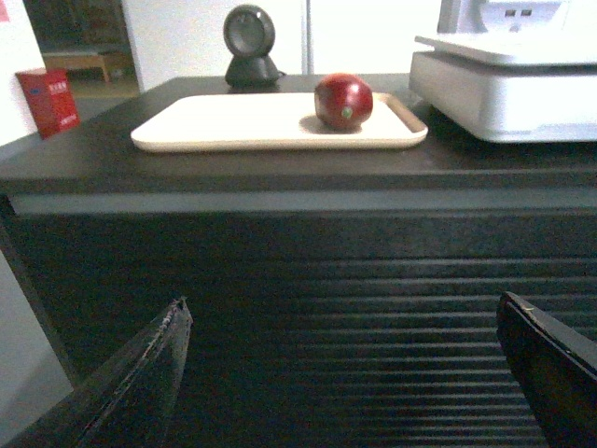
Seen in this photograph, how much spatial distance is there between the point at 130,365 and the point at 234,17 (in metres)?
0.713

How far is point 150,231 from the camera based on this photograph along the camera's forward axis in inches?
13.35

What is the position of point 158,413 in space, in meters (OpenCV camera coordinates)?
(-0.033, 0.040, 0.083)

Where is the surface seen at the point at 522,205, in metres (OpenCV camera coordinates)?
(0.187, -0.023, 0.327)

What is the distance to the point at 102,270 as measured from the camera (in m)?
0.359

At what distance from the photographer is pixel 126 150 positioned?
1.258 ft

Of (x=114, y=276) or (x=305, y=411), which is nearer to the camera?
(x=114, y=276)

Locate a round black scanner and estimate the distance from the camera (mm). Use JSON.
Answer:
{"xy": [251, 47], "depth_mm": 672}

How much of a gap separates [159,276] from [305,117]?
0.255 meters

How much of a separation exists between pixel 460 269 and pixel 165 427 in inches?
12.60

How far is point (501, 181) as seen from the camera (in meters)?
0.314

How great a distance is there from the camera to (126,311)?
1.247ft

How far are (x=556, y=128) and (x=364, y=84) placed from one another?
18.2cm

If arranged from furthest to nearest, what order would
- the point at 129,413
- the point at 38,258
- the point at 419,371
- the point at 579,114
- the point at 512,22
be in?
the point at 512,22, the point at 419,371, the point at 38,258, the point at 579,114, the point at 129,413

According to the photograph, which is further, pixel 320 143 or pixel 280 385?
pixel 280 385

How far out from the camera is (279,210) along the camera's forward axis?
334mm

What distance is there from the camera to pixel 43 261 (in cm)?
35.5

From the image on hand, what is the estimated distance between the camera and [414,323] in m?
0.386
